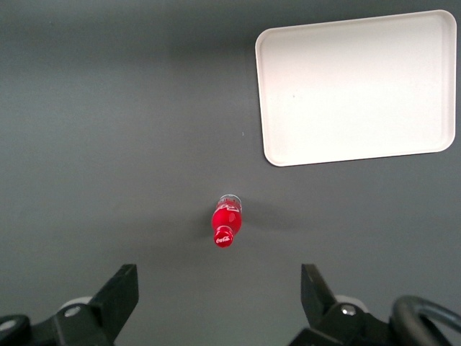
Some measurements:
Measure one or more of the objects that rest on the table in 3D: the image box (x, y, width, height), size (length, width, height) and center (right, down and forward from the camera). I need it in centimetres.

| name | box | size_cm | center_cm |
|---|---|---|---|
| red coca-cola bottle | [212, 195, 30, 52] | [4.5, 4.4, 17.8] | [-0.4, 7.5, 49.8] |

